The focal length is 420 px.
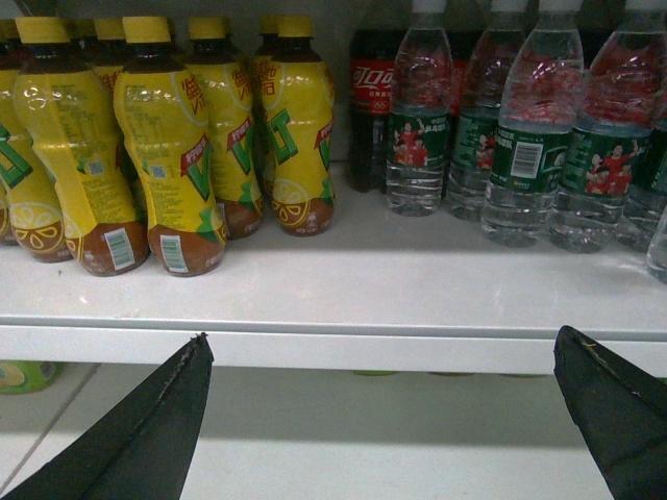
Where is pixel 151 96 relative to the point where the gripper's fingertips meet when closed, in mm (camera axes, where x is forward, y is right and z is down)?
(194, -144, -138)

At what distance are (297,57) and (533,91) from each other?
0.669 feet

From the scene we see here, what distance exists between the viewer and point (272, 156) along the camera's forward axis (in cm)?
42.0

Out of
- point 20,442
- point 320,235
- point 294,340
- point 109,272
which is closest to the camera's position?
point 294,340

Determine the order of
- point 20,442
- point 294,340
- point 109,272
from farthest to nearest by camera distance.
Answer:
point 20,442 → point 109,272 → point 294,340

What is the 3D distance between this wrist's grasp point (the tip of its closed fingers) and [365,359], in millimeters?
228

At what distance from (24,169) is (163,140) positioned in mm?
144

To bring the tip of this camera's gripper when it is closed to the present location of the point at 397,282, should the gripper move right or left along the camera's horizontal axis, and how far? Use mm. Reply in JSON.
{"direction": "right", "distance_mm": 40}

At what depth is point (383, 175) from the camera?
52.6cm

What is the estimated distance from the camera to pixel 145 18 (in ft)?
0.939

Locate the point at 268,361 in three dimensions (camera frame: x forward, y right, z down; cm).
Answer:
(32.5, -5.8, 8.0)

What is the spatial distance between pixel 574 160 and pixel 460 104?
0.425ft

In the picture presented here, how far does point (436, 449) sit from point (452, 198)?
0.306 metres

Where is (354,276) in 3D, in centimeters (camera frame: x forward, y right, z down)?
(38.1, 1.1, 1.5)

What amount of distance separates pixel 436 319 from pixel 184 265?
217 mm

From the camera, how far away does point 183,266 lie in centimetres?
36.4

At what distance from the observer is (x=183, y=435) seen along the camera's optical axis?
0.085 meters

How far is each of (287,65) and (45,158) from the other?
0.206 m

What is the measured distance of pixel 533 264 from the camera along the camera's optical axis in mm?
398

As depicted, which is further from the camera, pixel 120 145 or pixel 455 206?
pixel 455 206

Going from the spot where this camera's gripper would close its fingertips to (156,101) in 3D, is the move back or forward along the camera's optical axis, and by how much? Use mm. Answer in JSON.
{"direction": "forward", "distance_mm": 196}

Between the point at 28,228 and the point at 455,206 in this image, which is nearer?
the point at 28,228

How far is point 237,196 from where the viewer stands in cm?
41.2

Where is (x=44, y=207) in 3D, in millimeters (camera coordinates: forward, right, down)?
(371, -266, -46)

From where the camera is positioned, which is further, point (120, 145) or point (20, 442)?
point (20, 442)

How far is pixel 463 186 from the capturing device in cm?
46.1

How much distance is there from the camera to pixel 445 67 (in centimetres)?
41.1
